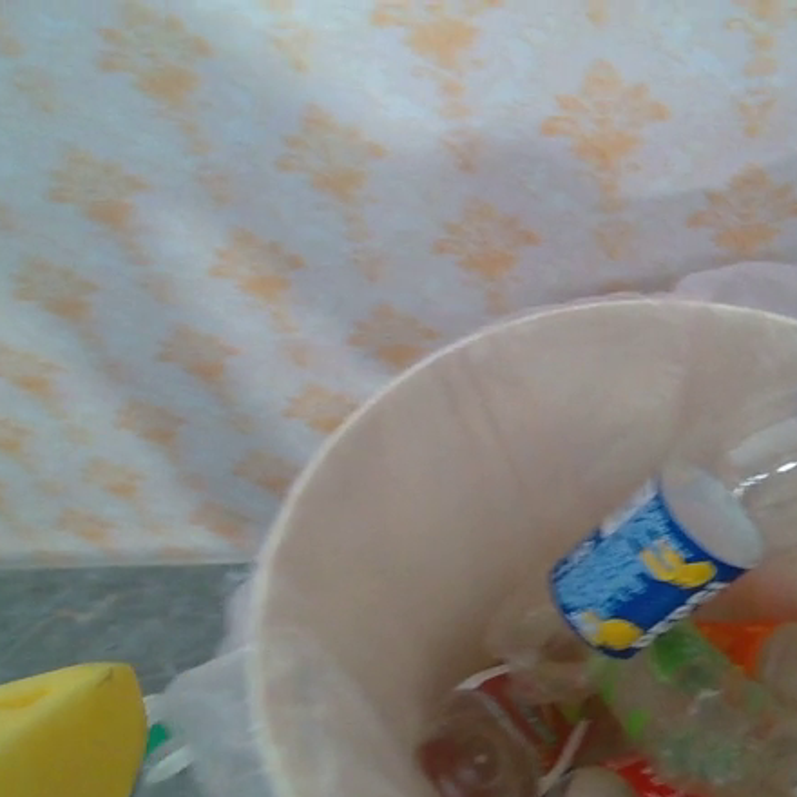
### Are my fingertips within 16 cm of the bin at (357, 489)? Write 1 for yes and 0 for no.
0

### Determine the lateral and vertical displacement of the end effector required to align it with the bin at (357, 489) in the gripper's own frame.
left by 5.8 cm; down by 8.4 cm

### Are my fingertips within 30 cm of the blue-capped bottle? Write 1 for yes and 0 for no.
1

